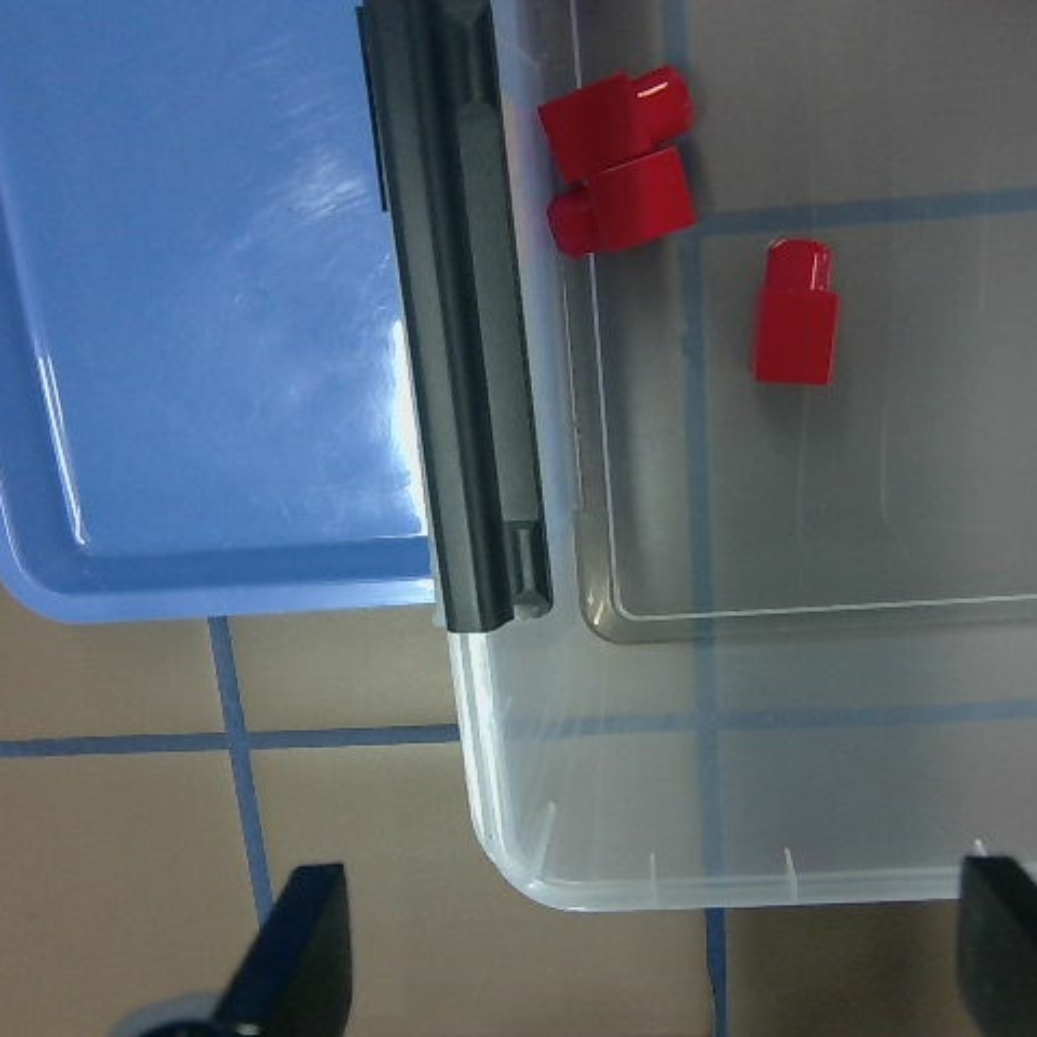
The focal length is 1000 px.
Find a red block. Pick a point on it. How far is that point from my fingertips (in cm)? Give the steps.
Where the fingertips would meet: at (647, 881), depth ≈ 16.0 cm
Red block: at (796, 312), depth ≈ 40.2 cm
Forward = object depth - fingertip depth = 40.2 - 16.0 = 24.2 cm
Right of the fingertips ≈ 7.8 cm
Down from the fingertips ≈ -14.2 cm
Total distance = sqrt(forward^2 + right^2 + down^2) = sqrt(24.2^2 + 7.8^2 + (-14.2)^2) = 29.1 cm
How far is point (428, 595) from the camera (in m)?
0.46
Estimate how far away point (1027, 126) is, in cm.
41.4
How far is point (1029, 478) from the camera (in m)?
0.45
